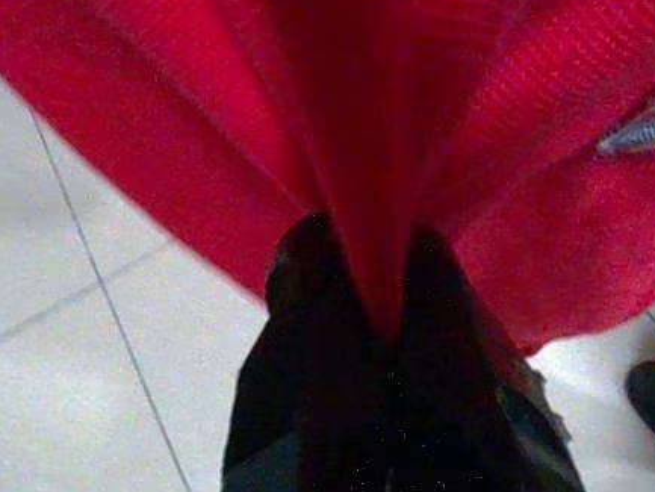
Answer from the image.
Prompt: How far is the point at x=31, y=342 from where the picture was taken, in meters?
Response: 0.786 m.

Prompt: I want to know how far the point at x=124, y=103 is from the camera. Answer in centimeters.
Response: 10.4 cm.

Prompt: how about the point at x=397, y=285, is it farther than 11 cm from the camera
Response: No.

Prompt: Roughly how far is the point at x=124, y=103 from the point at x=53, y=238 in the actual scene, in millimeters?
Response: 794 mm.

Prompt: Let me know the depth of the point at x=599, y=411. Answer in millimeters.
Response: 685 mm.

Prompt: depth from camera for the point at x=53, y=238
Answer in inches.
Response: 32.5 in.

